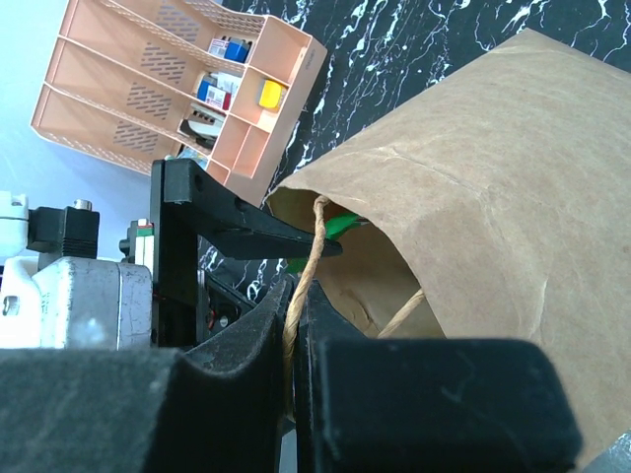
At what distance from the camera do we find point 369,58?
0.583 meters

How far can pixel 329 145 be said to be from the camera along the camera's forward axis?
1.988 feet

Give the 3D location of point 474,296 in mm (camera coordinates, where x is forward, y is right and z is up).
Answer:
(155, 64, -22)

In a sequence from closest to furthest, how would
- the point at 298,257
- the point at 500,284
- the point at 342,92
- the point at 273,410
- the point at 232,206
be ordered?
the point at 273,410 < the point at 500,284 < the point at 232,206 < the point at 298,257 < the point at 342,92

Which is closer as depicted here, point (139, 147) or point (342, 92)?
point (342, 92)

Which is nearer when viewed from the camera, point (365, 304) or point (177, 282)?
point (177, 282)

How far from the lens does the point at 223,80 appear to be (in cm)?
76.3

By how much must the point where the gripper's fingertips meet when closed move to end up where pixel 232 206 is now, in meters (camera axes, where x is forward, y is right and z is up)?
(0.046, -0.034, 0.034)

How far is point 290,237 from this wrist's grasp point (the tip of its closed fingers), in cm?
7.2

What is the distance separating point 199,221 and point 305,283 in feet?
0.262

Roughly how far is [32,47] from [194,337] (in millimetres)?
748

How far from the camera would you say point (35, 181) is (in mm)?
736

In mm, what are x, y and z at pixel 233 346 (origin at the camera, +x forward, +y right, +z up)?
(78, -17, -21)

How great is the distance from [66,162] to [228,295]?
1.399ft

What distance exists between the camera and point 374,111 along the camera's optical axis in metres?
0.564

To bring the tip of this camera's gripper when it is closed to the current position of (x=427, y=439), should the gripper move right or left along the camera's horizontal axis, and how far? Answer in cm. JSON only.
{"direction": "right", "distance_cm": 1.7}

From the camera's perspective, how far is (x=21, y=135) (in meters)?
0.698

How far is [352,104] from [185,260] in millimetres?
474

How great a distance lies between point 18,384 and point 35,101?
80.4cm

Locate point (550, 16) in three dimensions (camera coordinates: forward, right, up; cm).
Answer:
(43.6, 26.7, 25.5)

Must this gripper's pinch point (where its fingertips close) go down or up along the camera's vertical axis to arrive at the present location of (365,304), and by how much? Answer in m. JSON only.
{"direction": "down", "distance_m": 0.051}

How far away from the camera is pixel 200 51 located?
712mm

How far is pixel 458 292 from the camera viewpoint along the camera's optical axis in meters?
0.154

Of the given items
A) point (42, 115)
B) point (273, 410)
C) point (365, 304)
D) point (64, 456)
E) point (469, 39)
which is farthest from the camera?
point (42, 115)

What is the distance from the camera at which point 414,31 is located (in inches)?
21.32

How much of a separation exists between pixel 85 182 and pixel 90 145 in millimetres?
111

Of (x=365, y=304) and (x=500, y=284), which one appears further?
(x=365, y=304)
